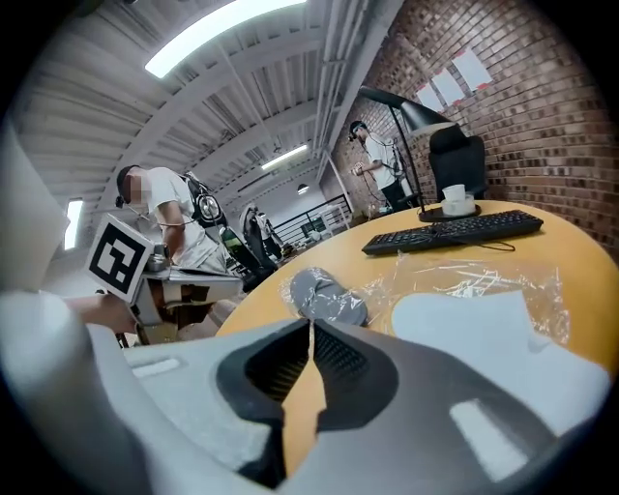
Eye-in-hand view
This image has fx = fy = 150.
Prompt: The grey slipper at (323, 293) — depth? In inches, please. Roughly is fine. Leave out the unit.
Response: 11

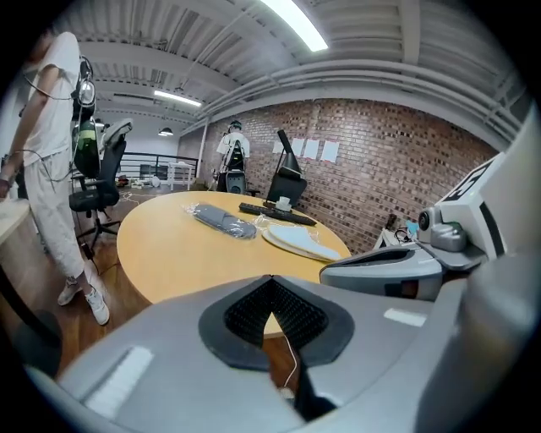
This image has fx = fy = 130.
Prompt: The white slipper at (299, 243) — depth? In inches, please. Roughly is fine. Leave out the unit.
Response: 16

